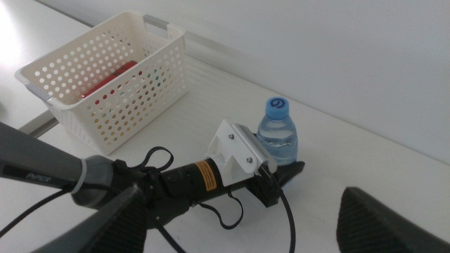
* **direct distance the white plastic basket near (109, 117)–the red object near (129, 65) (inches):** 9.2
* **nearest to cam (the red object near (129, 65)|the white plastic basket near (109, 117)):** white plastic basket
